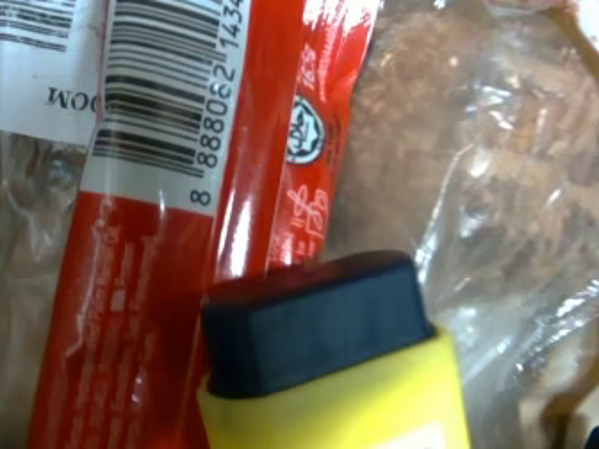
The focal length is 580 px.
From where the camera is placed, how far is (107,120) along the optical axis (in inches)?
2.46

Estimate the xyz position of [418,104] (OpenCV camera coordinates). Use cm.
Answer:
(1.4, -1.5, 7.4)

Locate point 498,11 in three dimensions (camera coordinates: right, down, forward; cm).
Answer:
(2.5, -2.7, 7.8)

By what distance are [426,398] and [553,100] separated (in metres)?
0.04

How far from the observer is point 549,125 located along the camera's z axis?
0.08 m

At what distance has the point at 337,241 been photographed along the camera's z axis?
7.0 centimetres

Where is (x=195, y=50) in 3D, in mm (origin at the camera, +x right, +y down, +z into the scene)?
(-12, -19, 64)

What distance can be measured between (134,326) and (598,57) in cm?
6.6

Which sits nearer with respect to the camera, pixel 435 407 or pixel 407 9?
pixel 435 407

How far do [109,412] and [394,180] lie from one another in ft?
0.14

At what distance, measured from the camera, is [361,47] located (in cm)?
7.1

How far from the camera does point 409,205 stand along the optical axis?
7.2 centimetres

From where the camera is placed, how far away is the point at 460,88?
7.5 cm

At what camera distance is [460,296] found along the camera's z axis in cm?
7.5

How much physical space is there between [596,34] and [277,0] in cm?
4.1

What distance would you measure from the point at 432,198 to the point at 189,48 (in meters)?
0.03

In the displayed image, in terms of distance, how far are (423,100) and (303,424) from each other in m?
0.04

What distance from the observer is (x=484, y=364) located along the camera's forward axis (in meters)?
0.08

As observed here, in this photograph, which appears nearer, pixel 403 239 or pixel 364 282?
pixel 364 282

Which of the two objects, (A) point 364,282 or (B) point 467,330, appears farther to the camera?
(B) point 467,330

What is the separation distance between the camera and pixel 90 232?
6.0 centimetres
